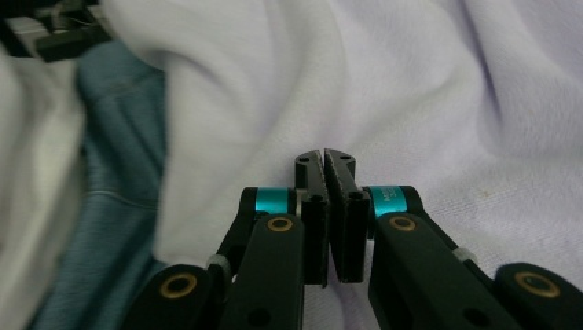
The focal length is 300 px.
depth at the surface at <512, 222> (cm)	11.8
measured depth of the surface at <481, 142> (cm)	15.1
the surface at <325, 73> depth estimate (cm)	16.2
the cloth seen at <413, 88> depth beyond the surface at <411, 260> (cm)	10.7
